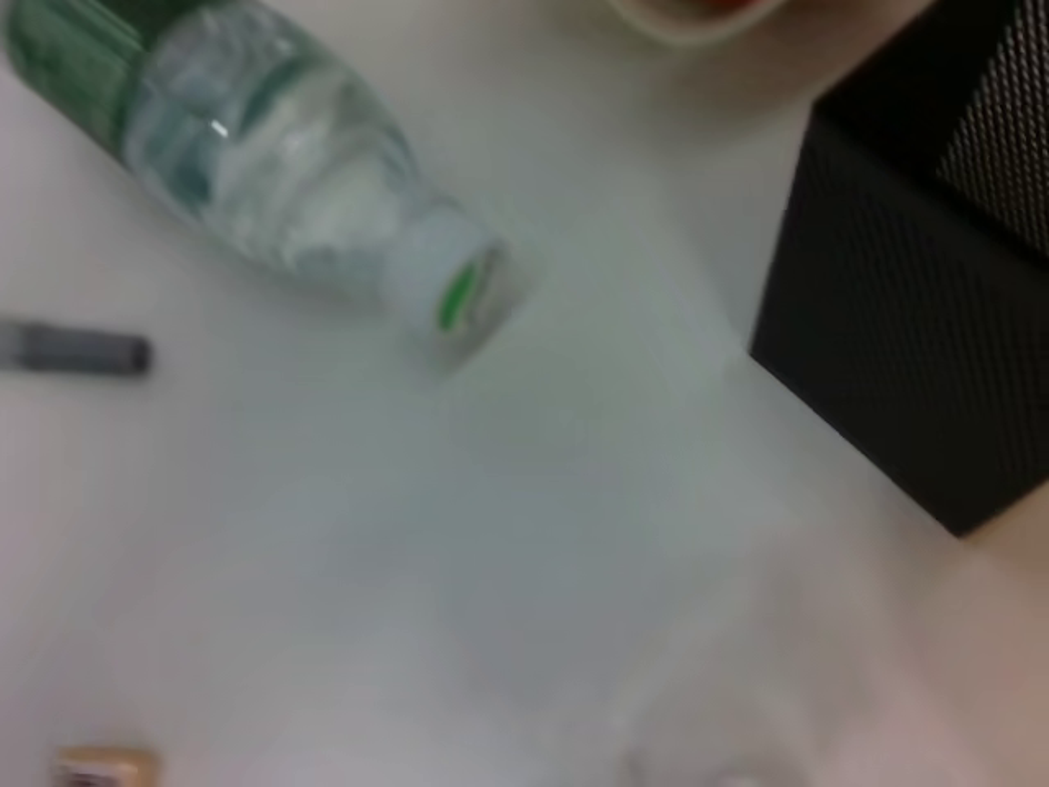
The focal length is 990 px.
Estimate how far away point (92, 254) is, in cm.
29.1
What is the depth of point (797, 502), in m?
0.249
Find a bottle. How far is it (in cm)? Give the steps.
Position in the image: (281, 164)
Edges: (194, 222), (334, 58)
Apparent span = √((334 - 194)² + (222 - 58)²) = 216 px
True span ≈ 5.6 cm
Depth = focal length × true span / apparent span = 990 × 5.6 / 216 = 25.7 cm
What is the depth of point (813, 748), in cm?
23.1
